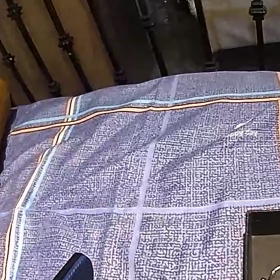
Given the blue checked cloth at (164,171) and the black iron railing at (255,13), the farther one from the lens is the black iron railing.
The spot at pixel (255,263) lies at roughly 210 mm from the camera.
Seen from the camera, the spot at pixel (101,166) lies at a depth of 342 mm.
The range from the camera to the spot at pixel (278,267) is 199 mm.
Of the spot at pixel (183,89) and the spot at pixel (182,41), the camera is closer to the spot at pixel (183,89).
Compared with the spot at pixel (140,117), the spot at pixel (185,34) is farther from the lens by 1117 mm.
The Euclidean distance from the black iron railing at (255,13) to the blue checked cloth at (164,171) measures 379 mm.
